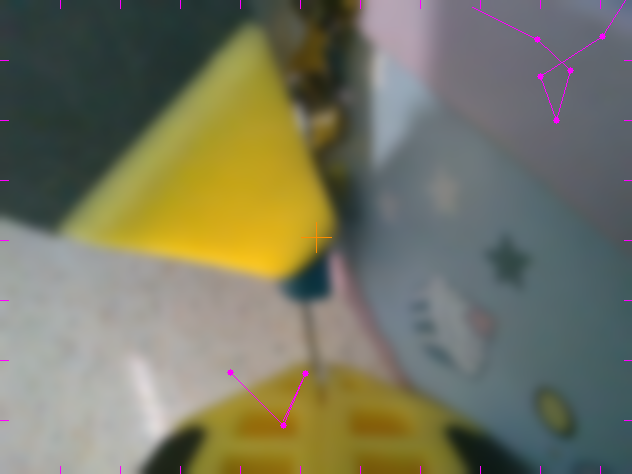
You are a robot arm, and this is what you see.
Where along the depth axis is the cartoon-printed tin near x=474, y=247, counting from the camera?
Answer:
The camera is separated from the cartoon-printed tin near x=474, y=247 by 5.4cm.
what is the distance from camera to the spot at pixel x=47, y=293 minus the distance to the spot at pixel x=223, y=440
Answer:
The depth of the spot at pixel x=47, y=293 exceeds that of the spot at pixel x=223, y=440 by 12.9cm.
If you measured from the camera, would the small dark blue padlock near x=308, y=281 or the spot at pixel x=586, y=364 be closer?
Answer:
In the depth comparison of the small dark blue padlock near x=308, y=281 and the spot at pixel x=586, y=364, the closer one is the spot at pixel x=586, y=364.
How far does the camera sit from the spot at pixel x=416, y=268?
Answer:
The spot at pixel x=416, y=268 lies at roughly 6.8cm from the camera.
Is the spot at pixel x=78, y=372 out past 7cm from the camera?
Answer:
Yes
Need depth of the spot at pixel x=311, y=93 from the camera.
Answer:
From the lens, the spot at pixel x=311, y=93 is about 7.3cm away.
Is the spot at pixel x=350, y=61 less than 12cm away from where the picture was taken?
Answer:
Yes
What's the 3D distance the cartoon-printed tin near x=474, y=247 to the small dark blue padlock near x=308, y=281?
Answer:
The actual distance between the cartoon-printed tin near x=474, y=247 and the small dark blue padlock near x=308, y=281 is close to 3.3cm.
